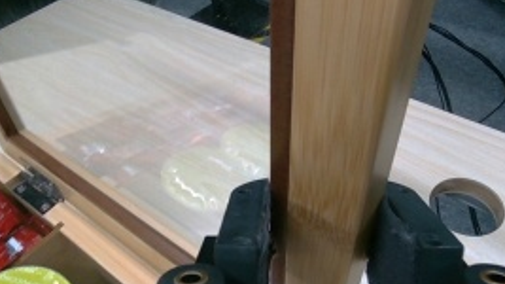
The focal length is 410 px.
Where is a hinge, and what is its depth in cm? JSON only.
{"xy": [36, 190], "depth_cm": 22.7}
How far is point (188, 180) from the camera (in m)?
0.318
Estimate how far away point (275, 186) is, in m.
0.091
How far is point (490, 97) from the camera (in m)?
1.302
